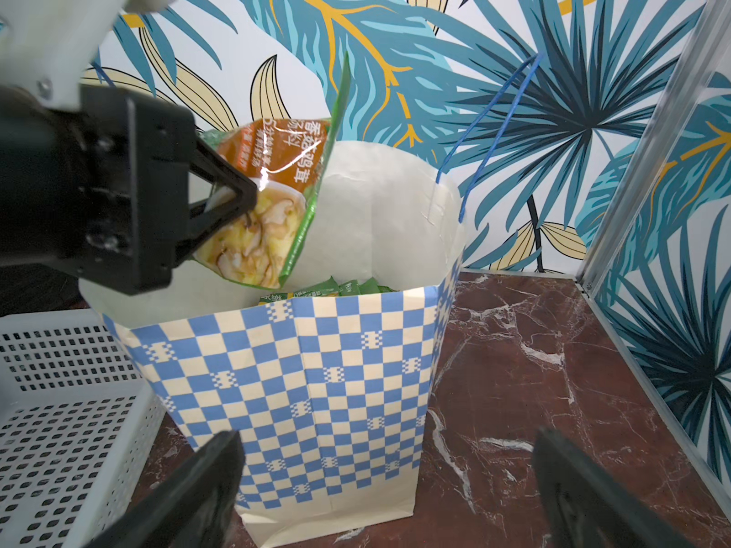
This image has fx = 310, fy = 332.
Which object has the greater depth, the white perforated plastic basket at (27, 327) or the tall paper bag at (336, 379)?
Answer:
The white perforated plastic basket, it's more distant.
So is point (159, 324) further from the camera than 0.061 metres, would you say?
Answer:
Yes
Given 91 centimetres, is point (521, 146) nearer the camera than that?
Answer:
Yes
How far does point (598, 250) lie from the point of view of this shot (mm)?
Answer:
It's about 591 millimetres away.
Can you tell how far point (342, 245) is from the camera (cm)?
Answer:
Its depth is about 44.2 centimetres.
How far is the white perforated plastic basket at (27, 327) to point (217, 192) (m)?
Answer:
Approximately 0.374 metres.
